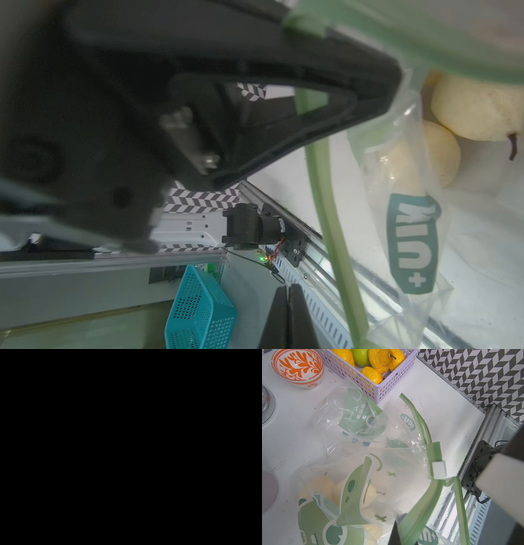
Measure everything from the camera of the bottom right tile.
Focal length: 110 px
[INFO] further back: the surface at [434, 372] or the surface at [368, 363]: The surface at [434, 372]
[INFO] distance from the surface at [368, 363] to the surface at [434, 372]: 28 cm
[INFO] 3D dist the surface at [505, 411] to the surface at [445, 408]: 30 cm
[INFO] the surface at [344, 434]-the surface at [505, 411] closer to camera: The surface at [344, 434]
[INFO] the surface at [447, 462] depth from viewpoint: 37 cm
[INFO] distance from camera to the surface at [445, 408]: 43 cm
[INFO] the surface at [312, 447] depth (from camera): 30 cm
